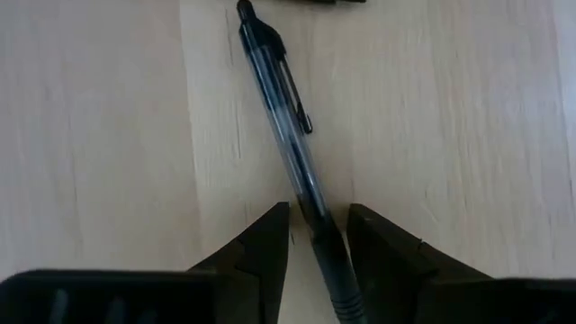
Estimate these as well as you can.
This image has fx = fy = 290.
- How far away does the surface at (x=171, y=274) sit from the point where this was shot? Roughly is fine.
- 4 centimetres from the camera.
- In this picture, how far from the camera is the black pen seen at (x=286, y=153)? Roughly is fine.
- It's roughly 9 centimetres from the lens.
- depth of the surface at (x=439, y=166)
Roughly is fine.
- Roughly 9 centimetres.
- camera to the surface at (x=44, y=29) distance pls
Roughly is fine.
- It's about 9 centimetres away.
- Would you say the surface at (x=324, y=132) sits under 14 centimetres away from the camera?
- yes
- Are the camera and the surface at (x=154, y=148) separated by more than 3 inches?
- yes
